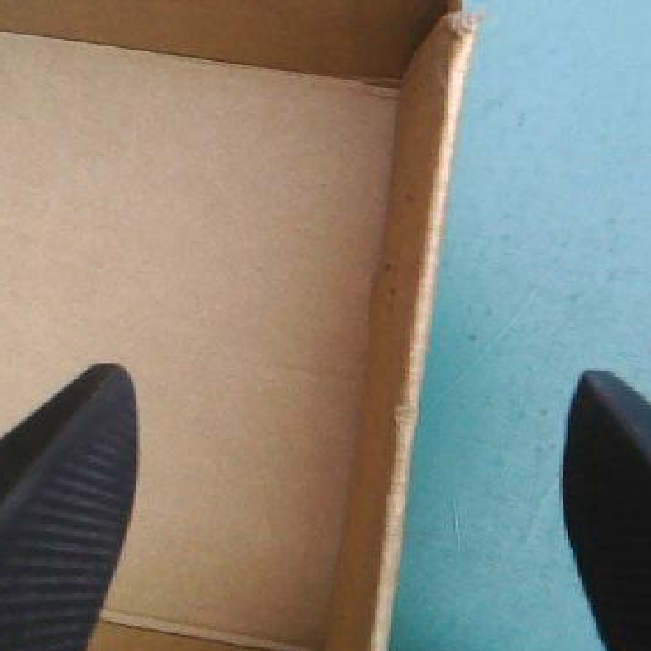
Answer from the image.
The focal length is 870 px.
**Which side of the fingers is the box at 89,130 on, and how far over?**
left by 83 millimetres

**I'd like the distance from the camera to the box at 89,130.**
~282 millimetres

